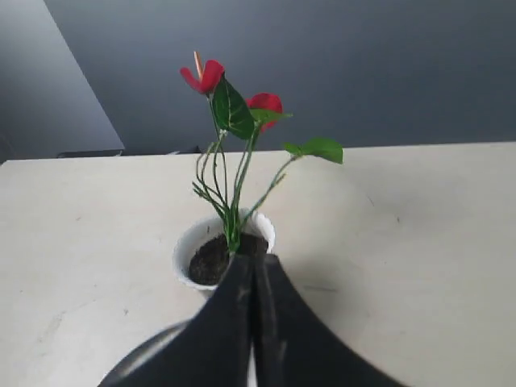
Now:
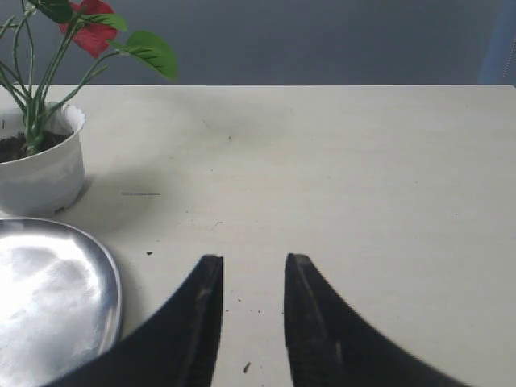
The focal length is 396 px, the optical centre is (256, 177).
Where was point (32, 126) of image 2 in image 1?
[232, 235]
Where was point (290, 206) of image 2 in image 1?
[476, 318]
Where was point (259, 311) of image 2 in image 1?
out of view
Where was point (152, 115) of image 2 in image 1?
[316, 188]
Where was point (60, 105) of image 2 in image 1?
[251, 213]
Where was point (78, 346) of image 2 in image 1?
out of view
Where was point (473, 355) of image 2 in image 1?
out of view
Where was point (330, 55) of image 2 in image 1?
[496, 79]
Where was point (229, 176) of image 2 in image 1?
[404, 272]
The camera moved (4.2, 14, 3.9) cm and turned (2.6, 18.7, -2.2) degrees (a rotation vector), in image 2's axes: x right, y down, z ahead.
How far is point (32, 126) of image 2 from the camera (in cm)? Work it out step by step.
Same point in image 1: (232, 235)
Lens distortion: small
Without the rotation = (232, 235) rotated by (-2.6, -18.7, 2.2) degrees = (91, 255)
Disparity in y = 255 − 126 = 129 px
Pixels from centre = 255 − 177 = 78 px
Depth = (focal length × move down − pixels from centre × move ahead) / disparity = (396 × 14 − 78 × 3.9) / 129 = (5544 − 304.2) / 129 = 5239.8 / 129 = 40.6 cm
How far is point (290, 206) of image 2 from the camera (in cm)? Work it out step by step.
Same point in image 1: (476, 318)
Lens distortion: small
Without the rotation = (476, 318) rotated by (-2.6, -18.7, 2.2) degrees = (325, 327)
Disparity in y = 327 − 206 = 121 px
Pixels from centre = 327 − 177 = 150 px
Depth = (focal length × move down − pixels from centre × move ahead) / disparity = (396 × 14 − 150 × 3.9) / 121 = (5544 − 585) / 121 = 4959 / 121 = 41.0 cm
